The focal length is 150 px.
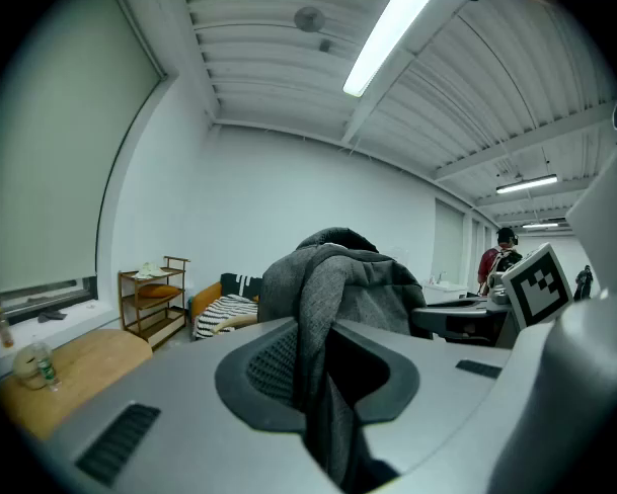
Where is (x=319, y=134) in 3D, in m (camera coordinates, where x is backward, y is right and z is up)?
(-2.197, 0.173, 1.878)

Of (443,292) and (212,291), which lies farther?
(443,292)

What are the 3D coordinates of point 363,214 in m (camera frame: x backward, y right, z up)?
(-2.534, 0.948, 0.574)

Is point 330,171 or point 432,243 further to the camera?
point 432,243

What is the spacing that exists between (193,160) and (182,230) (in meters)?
1.079

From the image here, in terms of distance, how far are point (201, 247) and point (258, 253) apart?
2.981ft

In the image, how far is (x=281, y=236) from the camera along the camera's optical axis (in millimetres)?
2295

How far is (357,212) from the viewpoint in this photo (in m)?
2.514

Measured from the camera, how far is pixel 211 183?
207.4 cm

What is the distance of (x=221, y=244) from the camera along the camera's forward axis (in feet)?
7.003

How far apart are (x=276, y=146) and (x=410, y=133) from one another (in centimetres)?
223.8

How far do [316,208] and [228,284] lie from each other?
1.770m

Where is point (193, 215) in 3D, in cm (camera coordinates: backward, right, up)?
(-203.1, -177.9, 48.7)

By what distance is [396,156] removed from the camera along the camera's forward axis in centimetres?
243.6

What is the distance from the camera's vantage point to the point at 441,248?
114.06 inches

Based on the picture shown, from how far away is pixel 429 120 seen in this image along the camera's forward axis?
4.852ft

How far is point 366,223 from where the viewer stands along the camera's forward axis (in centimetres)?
254.3

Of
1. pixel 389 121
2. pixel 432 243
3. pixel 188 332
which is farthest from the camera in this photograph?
pixel 432 243

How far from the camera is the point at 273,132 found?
88.36 inches

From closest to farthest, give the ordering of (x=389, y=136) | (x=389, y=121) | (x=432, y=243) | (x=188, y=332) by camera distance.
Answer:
(x=188, y=332) < (x=389, y=121) < (x=389, y=136) < (x=432, y=243)

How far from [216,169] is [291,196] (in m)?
1.297

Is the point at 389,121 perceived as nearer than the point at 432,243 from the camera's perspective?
Yes

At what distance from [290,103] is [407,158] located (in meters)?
2.384
